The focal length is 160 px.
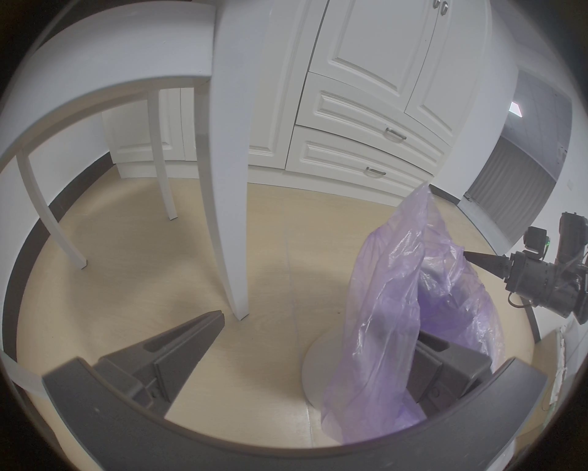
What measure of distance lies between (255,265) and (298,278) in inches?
4.46

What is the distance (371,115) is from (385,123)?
72mm

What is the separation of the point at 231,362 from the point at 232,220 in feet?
0.90

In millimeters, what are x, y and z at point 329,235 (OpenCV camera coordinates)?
(116, -1, 521)

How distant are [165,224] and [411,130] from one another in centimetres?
96.5

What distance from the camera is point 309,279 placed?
392 mm

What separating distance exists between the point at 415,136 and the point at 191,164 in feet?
3.08

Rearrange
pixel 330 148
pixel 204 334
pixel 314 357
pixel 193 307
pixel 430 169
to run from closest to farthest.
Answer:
pixel 204 334 → pixel 314 357 → pixel 193 307 → pixel 330 148 → pixel 430 169

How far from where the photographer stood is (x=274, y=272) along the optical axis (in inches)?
15.14

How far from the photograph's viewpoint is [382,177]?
2.174 feet

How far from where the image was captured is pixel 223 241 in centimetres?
12.1

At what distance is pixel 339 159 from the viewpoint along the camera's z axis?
0.59 metres

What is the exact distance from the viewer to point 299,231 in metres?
0.50

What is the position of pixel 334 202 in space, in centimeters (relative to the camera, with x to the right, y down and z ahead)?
(17.9, -14.7, 67.9)

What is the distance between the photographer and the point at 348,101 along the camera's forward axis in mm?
419

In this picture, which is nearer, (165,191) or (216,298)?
(216,298)

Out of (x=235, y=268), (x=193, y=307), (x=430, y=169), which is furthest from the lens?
(x=430, y=169)

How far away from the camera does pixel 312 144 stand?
53.8cm

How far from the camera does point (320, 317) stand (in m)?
0.33

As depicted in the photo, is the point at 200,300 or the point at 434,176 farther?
the point at 434,176

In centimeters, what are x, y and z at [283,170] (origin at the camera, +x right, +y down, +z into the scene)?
(-4.2, -26.9, 61.7)

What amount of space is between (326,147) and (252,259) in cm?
48.4
